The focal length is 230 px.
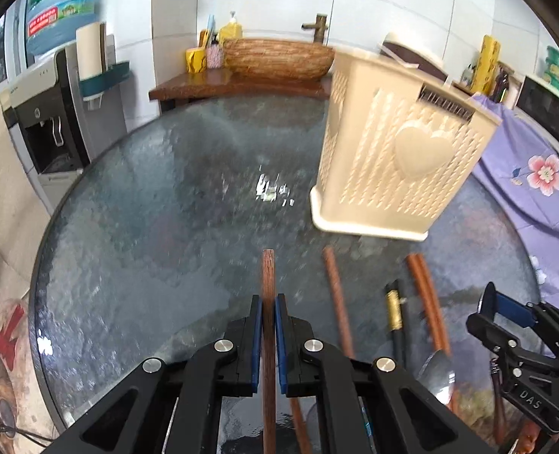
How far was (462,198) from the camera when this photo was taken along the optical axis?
31.1 centimetres

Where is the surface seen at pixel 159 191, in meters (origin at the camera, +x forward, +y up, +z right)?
(0.237, 0.042, -0.136)

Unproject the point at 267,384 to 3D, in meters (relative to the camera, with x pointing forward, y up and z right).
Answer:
(0.097, -0.079, -0.005)

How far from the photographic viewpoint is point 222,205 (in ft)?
0.754

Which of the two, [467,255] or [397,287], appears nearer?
[397,287]

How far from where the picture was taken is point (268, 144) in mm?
327

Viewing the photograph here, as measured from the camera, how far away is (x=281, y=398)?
0.388 ft

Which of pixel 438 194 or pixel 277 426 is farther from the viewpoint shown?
pixel 438 194

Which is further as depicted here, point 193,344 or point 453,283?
point 453,283

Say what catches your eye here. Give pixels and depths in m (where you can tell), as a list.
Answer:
- woven bowl (277, 58): 0.545 m
- cream utensil basket (403, 159): 0.155 m
- water dispenser (45, 115)
- brown wooden chopstick (268, 273)
- glass table (156, 232)
- small spoon (437, 373): 0.129 m

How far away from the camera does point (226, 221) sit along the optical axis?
0.706ft

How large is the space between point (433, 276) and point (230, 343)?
21.4cm

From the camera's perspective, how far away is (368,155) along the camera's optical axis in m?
0.157

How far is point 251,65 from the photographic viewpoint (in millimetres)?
578

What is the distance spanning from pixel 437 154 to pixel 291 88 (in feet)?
1.826

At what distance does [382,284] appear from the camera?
0.185m

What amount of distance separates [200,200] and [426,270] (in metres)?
0.239

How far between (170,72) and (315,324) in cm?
93.4
